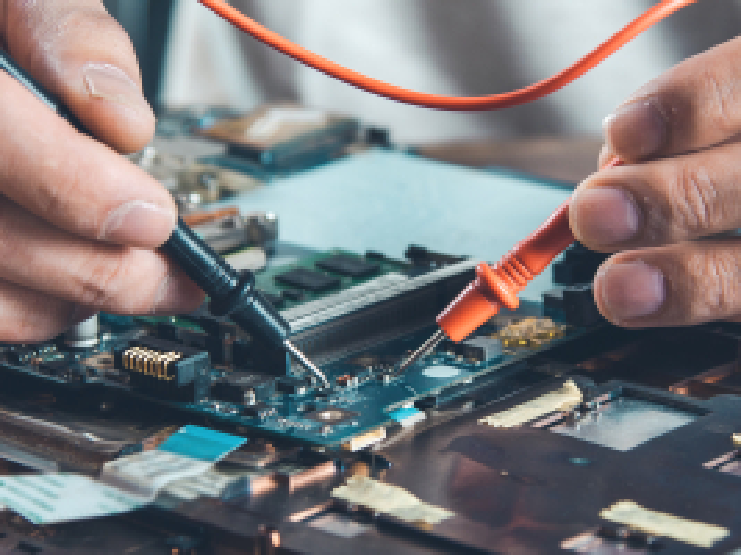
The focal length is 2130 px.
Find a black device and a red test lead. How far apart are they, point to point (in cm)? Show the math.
Black device: at (392, 498), depth ≈ 41.8 cm
Red test lead: at (500, 284), depth ≈ 46.9 cm
Gap in the image plane ≈ 4.8 cm
Depth gap = 46.9 − 41.8 = 5.1 cm
Total distance = √(gap in the image plane² + depth gap²) = √(4.8² + 5.1²) = 7.0 cm
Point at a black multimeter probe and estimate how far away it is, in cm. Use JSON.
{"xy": [181, 240], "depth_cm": 46.5}
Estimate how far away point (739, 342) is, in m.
0.51
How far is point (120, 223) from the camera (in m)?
0.45
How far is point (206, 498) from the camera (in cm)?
42.0
